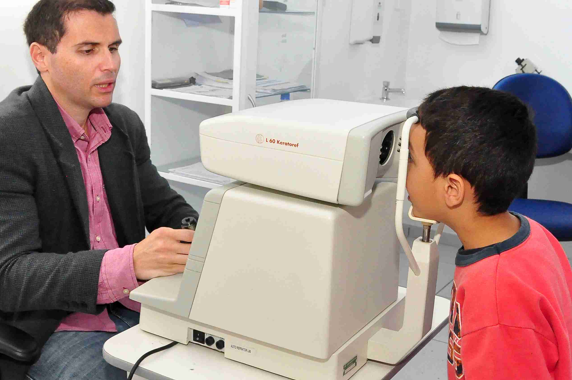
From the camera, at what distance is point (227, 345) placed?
125 centimetres

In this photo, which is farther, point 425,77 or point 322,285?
point 425,77

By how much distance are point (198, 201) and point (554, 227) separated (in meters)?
1.38

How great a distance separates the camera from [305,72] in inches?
110

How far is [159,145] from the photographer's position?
2.63 m

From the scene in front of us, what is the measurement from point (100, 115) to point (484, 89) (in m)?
0.95

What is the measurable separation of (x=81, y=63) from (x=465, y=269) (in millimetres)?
940

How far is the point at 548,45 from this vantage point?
11.8 ft

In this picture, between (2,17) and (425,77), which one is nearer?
(2,17)

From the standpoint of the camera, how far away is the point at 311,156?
1110mm

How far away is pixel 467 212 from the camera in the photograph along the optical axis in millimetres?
1121

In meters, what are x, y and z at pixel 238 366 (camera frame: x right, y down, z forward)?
(-0.08, 0.30, 1.24)

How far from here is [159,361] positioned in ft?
4.10

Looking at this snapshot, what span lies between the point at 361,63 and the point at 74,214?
2386 mm

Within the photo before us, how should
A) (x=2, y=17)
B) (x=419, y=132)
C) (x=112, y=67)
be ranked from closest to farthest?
(x=419, y=132) → (x=112, y=67) → (x=2, y=17)

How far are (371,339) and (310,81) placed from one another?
168 cm

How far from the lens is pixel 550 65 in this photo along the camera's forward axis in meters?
3.61

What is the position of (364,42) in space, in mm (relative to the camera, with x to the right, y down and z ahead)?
(405, -758, 3665)

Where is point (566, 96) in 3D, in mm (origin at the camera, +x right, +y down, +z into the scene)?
(1239, -415, 3093)

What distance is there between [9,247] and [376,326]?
706mm

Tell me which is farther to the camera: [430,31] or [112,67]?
[430,31]

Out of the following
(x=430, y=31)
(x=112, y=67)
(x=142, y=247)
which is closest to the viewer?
(x=142, y=247)

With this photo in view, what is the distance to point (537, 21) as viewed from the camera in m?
3.60
